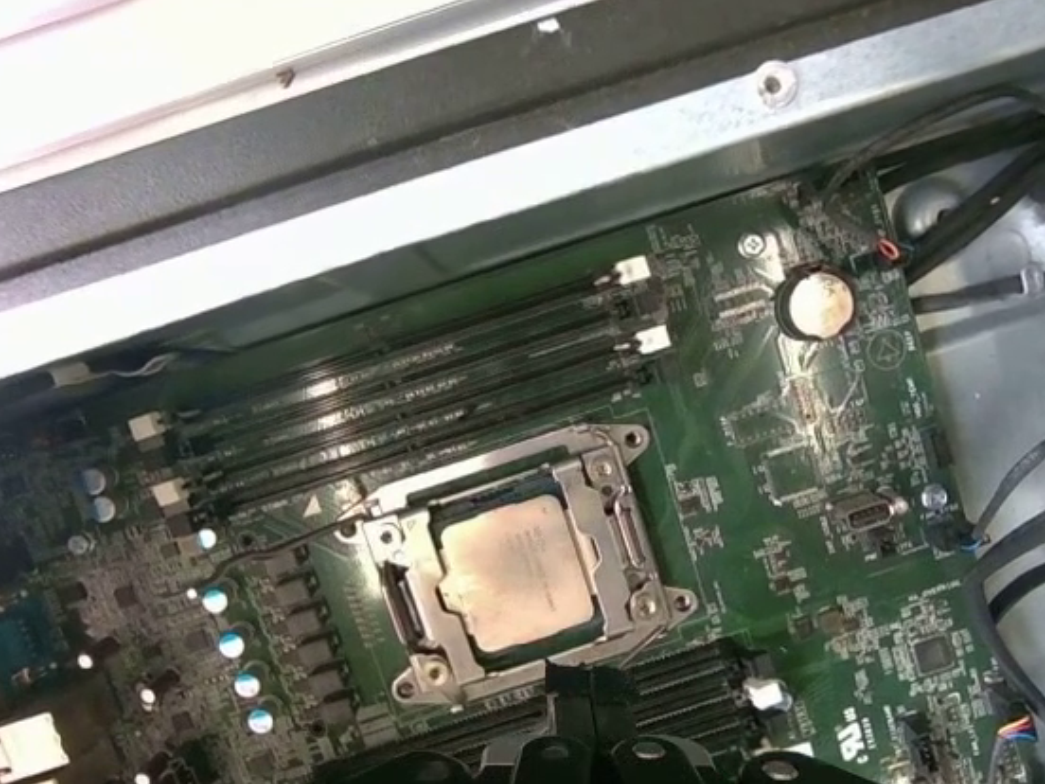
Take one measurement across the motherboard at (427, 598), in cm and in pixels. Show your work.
Actual size ≈ 30.9 cm
Edge pixels: (2, 687), (952, 489)
Size in the image = √((952 − 2)² + (687 − 489)²) = 970 px
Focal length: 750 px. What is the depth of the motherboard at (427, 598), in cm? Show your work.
Depth = focal length × actual size ÷ size in the image = 750 × 30.9 ÷ 970 = 23.9 cm
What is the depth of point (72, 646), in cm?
24.1
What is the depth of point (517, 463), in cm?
23.7
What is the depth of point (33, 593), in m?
0.240
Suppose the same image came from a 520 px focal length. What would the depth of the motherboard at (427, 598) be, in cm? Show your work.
Depth = focal length × actual size ÷ size in the image = 520 × 30.9 ÷ 970 = 16.6 cm
